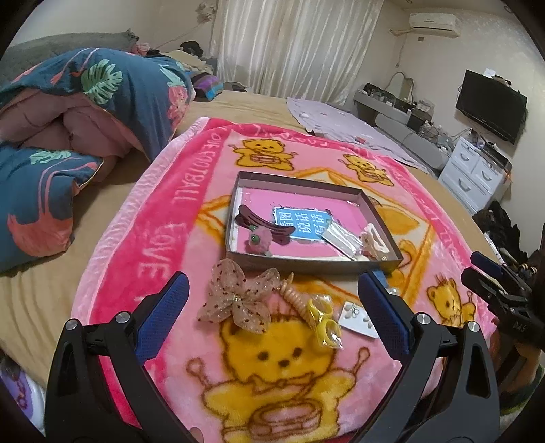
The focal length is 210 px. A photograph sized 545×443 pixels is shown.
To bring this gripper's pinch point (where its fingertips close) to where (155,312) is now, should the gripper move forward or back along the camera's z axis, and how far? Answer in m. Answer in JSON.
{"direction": "back", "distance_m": 0.058}

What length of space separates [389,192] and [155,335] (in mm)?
700

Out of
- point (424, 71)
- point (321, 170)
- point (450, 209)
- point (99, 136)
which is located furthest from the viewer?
point (424, 71)

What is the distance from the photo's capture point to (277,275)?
0.259m

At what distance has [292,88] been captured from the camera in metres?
2.404

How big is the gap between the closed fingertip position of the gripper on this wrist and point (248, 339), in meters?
0.138

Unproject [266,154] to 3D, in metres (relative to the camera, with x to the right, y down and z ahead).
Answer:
(-0.016, -0.184, 0.604)

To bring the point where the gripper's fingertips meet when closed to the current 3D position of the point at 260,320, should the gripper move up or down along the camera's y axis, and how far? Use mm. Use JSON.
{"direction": "down", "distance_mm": 78}

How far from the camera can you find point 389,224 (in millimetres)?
462

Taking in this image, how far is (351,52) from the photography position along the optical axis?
206.1 cm

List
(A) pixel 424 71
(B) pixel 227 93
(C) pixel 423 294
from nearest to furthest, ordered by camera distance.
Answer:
(C) pixel 423 294 → (B) pixel 227 93 → (A) pixel 424 71

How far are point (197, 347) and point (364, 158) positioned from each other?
2.824 feet

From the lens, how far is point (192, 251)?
0.301 m

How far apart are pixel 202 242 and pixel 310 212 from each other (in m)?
0.222

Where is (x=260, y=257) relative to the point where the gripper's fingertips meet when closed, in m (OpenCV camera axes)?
(-0.014, 0.018, 0.142)

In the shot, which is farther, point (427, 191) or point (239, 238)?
point (427, 191)

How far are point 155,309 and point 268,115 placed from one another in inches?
43.60

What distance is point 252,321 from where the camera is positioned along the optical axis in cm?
20.9

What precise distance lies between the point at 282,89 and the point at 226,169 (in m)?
2.477

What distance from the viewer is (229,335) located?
21.4cm

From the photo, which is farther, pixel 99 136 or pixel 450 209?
pixel 450 209

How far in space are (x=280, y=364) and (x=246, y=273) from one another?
13.7 centimetres

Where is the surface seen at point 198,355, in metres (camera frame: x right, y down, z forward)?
(-0.082, 0.154, 0.186)

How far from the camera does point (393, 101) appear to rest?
2162mm

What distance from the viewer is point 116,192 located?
38.3 centimetres

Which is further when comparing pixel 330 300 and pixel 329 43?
pixel 329 43

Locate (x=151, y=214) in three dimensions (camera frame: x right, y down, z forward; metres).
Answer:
(-0.223, -0.004, 0.343)
